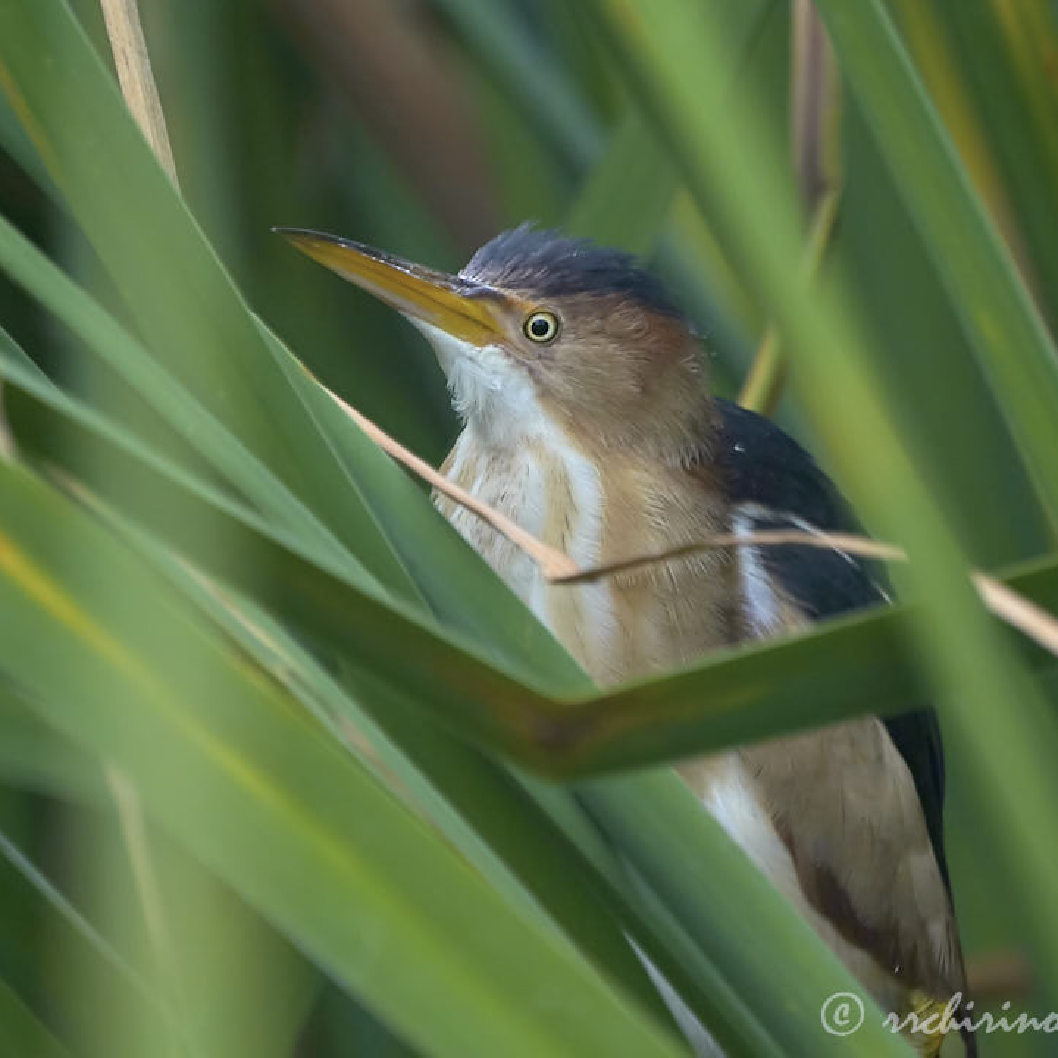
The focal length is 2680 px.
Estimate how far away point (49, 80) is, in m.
0.306
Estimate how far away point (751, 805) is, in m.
0.482
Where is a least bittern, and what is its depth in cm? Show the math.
Pixel: (660, 487)
Opposite edges: (479, 254), (960, 989)
Size in pixels = √((960 − 479)² + (989 − 254)²) = 878 px
Real size ≈ 16.5 cm
Distance from the camera = focal length × real size ÷ size in pixels = 2680 × 16.5 ÷ 878 = 50.4 cm
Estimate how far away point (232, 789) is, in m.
0.273
